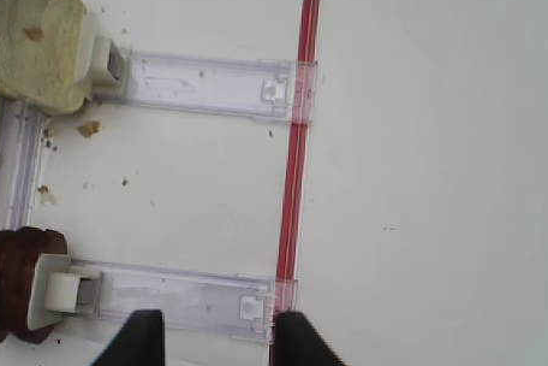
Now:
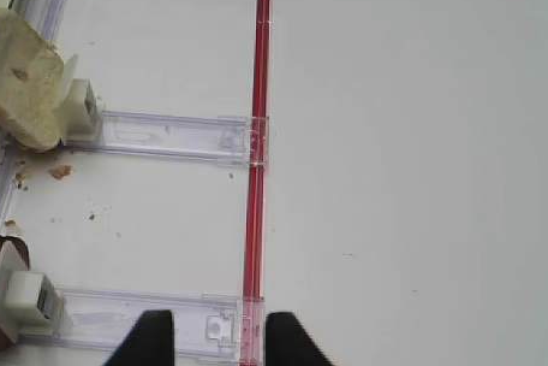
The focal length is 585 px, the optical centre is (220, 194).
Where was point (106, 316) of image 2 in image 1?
[142, 290]
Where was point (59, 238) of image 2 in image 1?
[93, 207]
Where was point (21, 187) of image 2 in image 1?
[49, 146]
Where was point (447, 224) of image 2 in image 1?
[502, 198]
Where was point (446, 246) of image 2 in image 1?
[496, 224]
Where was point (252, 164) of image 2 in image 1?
[295, 120]
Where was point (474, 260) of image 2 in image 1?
[523, 241]
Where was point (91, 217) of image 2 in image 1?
[124, 182]
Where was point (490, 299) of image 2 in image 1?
[531, 284]
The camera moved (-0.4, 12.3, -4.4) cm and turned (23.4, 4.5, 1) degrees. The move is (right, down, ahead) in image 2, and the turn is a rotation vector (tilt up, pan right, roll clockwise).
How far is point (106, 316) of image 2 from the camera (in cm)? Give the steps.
Same point in image 1: (142, 290)
Lens distortion: small
Corrected for the turn = (142, 290) rotated by (-23.4, -4.5, -1) degrees = (80, 576)
Parallax in y = 576 - 316 = 260 px
Pixels from centre = 576 - 194 = 382 px
Depth = (focal length * move down - pixels from centre * move ahead) / parallax = (585 * 12.3 - 382 * (-4.4)) / 260 = (7195.5 - (-1680.8)) / 260 = 8876.3 / 260 = 34.1 cm
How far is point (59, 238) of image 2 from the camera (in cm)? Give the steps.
Same point in image 1: (93, 207)
Lens distortion: small
Corrected for the turn = (93, 207) rotated by (-23.4, -4.5, -1) degrees = (30, 469)
Parallax in y = 469 - 238 = 231 px
Pixels from centre = 469 - 194 = 275 px
Depth = (focal length * move down - pixels from centre * move ahead) / parallax = (585 * 12.3 - 275 * (-4.4)) / 231 = (7195.5 - (-1210)) / 231 = 8405.5 / 231 = 36.4 cm
